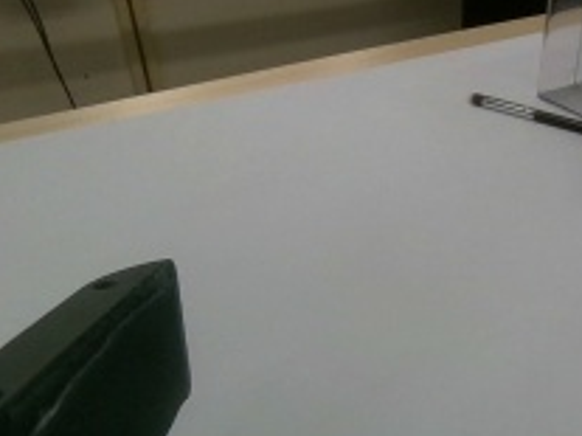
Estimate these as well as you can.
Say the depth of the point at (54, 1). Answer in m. 1.40 m
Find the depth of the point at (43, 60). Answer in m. 1.43 m
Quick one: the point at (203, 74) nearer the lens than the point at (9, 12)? no
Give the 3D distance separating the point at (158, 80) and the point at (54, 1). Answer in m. 0.27 m
